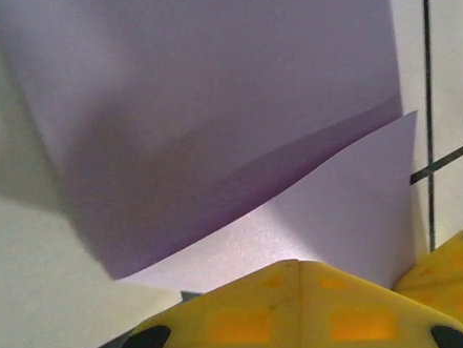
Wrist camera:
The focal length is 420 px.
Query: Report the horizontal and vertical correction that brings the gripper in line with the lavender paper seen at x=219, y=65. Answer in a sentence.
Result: The end effector points straight at the lavender paper after shifting 1.8 cm to the left and 4.3 cm up.
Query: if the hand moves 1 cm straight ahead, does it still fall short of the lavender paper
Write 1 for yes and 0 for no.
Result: 1
